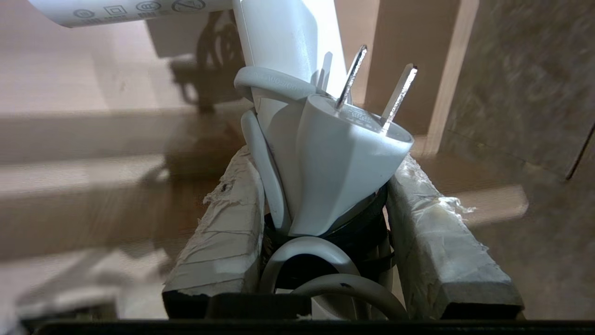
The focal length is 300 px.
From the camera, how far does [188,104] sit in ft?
0.99

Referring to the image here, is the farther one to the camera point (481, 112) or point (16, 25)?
point (481, 112)

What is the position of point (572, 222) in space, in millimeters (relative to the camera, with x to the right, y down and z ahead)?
(237, 46, 262)

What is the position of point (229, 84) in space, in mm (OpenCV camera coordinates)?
(-73, -87, 310)

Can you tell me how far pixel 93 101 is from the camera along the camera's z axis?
272 mm

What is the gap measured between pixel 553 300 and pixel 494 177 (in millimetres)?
125

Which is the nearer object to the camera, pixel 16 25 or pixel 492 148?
pixel 16 25

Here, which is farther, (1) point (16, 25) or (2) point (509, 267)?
(2) point (509, 267)

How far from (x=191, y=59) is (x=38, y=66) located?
0.397 feet

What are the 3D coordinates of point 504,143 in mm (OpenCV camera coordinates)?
(211, -27, 310)

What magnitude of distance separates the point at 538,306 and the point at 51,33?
504mm

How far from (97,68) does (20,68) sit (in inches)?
2.11

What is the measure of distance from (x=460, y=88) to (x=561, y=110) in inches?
4.20

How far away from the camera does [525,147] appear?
29.1cm

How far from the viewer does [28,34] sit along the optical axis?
238 mm

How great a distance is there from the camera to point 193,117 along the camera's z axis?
30.8 centimetres

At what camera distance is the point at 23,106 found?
0.26m

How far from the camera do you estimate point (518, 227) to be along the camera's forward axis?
30.8 centimetres

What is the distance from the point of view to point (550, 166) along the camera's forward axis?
0.27m

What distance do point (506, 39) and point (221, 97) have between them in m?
0.29

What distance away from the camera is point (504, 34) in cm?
29.5
